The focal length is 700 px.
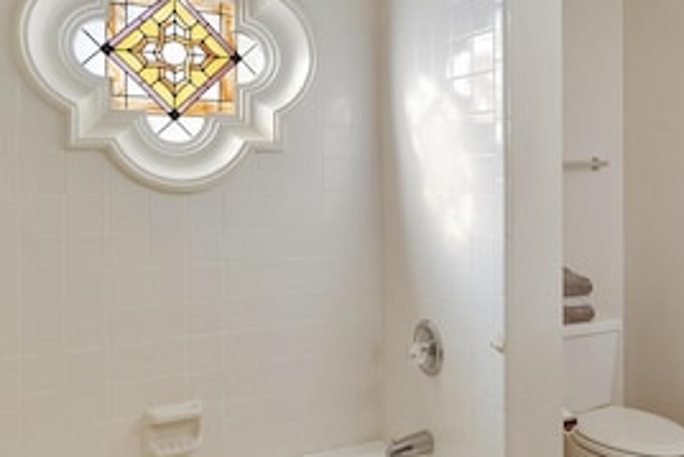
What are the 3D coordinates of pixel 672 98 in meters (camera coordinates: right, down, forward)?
(1.30, -0.51, 2.55)

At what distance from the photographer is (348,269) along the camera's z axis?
7.93ft

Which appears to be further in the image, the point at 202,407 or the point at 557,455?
the point at 202,407

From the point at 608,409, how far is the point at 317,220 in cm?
125

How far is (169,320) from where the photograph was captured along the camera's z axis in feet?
7.26

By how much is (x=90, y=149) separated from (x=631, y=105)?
6.65 ft

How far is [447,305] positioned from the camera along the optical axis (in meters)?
2.05

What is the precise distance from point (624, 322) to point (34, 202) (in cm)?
221

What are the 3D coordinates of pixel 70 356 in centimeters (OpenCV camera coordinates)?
(-75, 36, 212)

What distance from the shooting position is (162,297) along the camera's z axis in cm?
221

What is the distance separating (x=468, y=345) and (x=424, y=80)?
815mm

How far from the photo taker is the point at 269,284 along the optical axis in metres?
2.32

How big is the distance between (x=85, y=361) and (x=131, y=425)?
0.77 ft

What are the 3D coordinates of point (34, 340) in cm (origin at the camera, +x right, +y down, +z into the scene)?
(-83, 31, 209)

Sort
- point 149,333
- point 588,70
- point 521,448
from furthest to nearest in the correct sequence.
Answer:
point 588,70 → point 149,333 → point 521,448

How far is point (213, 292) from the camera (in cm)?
226

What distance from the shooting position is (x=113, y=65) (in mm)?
2141

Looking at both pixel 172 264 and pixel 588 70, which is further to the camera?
pixel 588 70

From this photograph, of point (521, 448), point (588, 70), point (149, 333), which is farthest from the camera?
point (588, 70)

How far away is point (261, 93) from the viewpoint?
2281 mm

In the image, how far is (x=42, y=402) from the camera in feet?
6.89

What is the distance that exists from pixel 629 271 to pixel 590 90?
774mm

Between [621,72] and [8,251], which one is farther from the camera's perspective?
[621,72]
